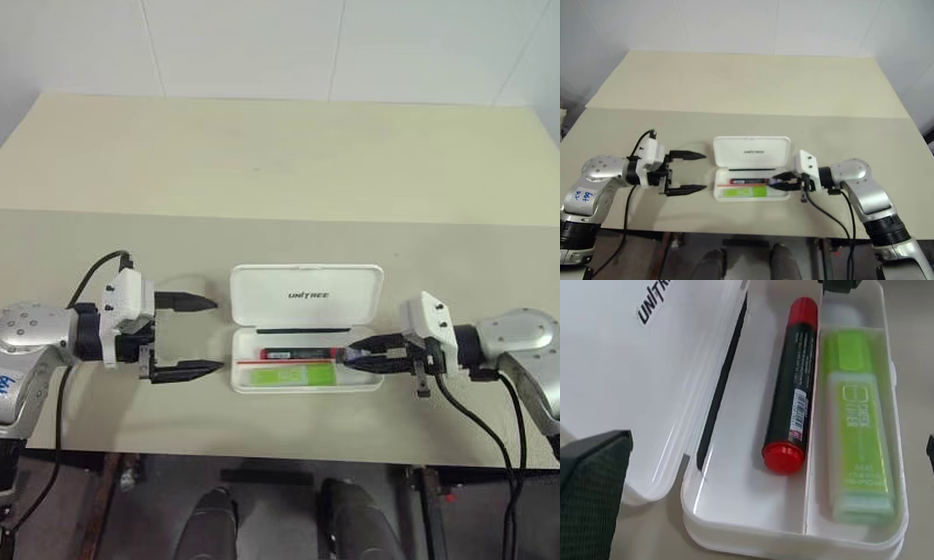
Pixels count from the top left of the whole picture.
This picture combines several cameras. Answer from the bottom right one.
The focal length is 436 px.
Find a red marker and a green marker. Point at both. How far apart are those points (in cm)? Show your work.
Red marker: pixel (790, 386), depth ≈ 20.6 cm
Green marker: pixel (857, 417), depth ≈ 20.0 cm
Offset across the image ≈ 3.4 cm
Depth offset = 20.6 - 20.0 = 0.6 cm
Total distance = √(offset across the image² + depth offset²) = √(3.4² + 0.6²) = 3.5 cm
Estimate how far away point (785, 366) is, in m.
0.218
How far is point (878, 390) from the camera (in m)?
0.215
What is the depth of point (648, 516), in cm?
18.2
